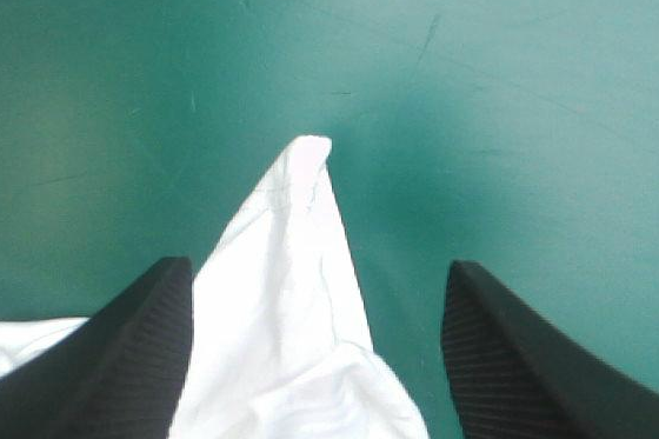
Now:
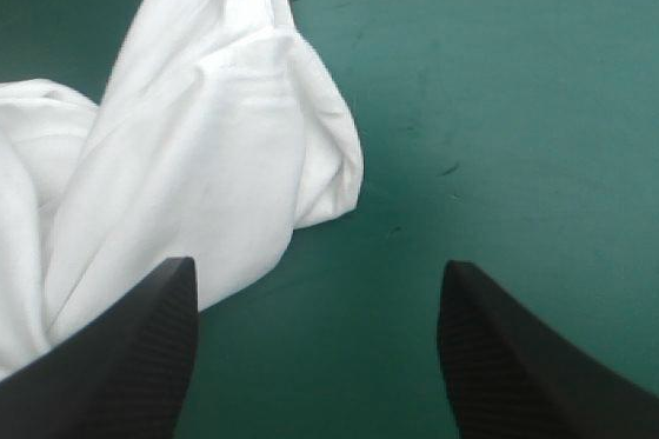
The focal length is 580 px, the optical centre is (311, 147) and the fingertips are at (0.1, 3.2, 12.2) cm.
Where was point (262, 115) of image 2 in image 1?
[321, 436]
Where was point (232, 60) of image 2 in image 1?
[288, 399]
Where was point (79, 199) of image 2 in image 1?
out of view
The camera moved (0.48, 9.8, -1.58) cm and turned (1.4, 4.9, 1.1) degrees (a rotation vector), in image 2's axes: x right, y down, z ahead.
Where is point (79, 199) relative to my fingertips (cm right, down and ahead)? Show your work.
Same point in image 1: out of view, so can't triangulate
Depth by eye: about 18.7 cm
Right of the camera = (x - centre x) * depth / focal length = (79 - 311) * 18.7 / 580 = -7.5 cm
Down from the camera = (y - centre y) * depth / focal length = (199 - 147) * 18.7 / 580 = 1.7 cm
Offset = (right, down, depth) - fingertips = (-7.5, 1.7, 18.7) - (0.1, 3.2, 12.2) = (-7.6, -1.5, 6.5) cm
Between the fingers? no
